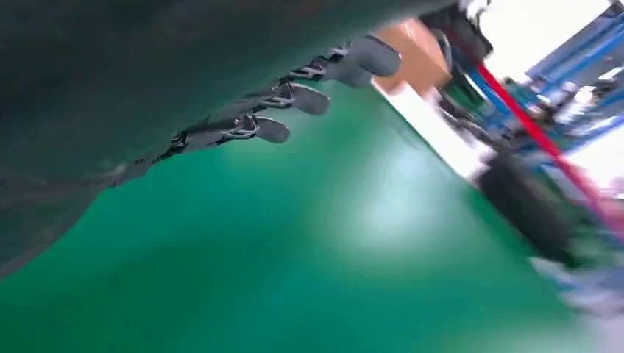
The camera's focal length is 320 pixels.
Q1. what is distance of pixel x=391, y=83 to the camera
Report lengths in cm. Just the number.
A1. 63.6

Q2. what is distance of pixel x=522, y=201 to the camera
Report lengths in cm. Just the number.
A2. 65.2

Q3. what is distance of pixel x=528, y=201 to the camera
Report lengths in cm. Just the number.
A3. 64.7

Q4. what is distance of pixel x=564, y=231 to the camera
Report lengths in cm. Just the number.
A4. 63.9

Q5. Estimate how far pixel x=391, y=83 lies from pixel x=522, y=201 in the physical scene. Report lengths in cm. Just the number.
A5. 36.7

